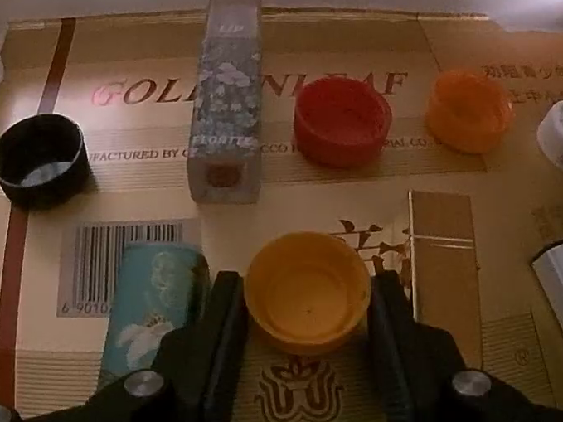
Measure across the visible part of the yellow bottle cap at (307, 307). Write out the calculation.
Actual size ≈ 3.0 cm
Edge pixels: (307, 231), (307, 356)
Size in the image = 356 - 231 = 125 px
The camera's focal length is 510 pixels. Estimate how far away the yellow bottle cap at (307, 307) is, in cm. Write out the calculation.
Depth = focal length · actual size / size in the image = 510 · 3.0 / 125 = 12.2 cm
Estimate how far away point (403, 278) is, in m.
0.134
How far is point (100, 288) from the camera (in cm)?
12.4
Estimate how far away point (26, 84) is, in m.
0.166
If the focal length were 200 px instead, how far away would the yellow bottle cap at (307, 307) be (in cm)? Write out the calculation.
Depth = focal length · actual size / size in the image = 200 · 3.0 / 125 = 4.8 cm
